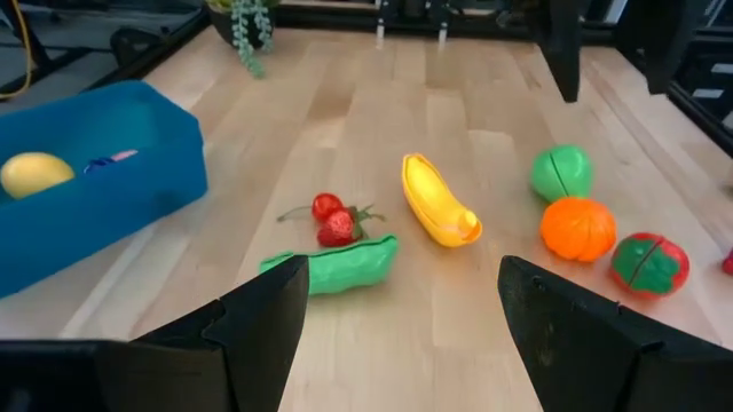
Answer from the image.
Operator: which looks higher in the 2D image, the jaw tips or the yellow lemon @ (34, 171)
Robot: The yellow lemon @ (34, 171).
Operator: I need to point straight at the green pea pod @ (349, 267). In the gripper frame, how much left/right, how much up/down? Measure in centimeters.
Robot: left: 2.3, down: 6.1
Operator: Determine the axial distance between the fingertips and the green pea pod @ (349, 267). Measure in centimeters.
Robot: 11.6
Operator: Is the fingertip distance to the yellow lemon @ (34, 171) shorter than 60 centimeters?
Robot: Yes.
